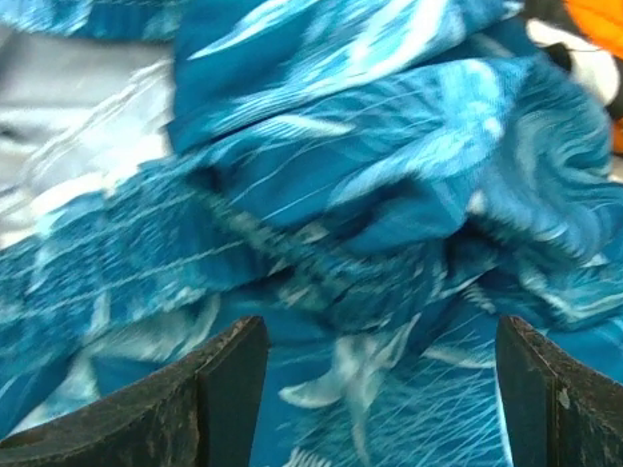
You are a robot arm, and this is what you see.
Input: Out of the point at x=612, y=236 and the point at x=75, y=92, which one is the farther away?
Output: the point at x=75, y=92
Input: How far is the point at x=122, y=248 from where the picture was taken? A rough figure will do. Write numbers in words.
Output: eighteen centimetres
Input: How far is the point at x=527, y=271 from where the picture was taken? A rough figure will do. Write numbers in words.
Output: eighteen centimetres
